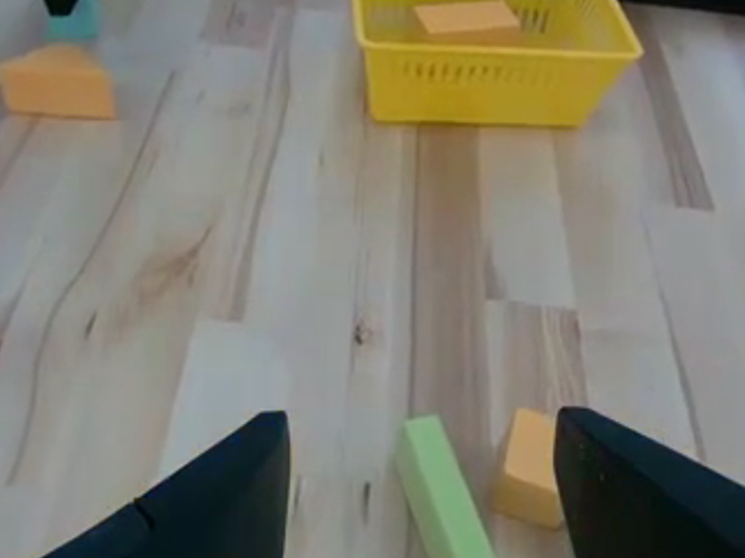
**Question:** Suppose the gripper grabbed at its current spot and missed the orange cube at pixel column 527, row 463; from the camera's view, was the miss to the right or left of the orange cube at pixel column 527, row 463? Return JSON.
**Answer:** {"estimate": "left"}

**Question:** If the robot shifts sideways to the camera's left, does it go toward or away from the orange cube at pixel column 527, row 463? Return JSON.
**Answer:** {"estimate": "away from"}

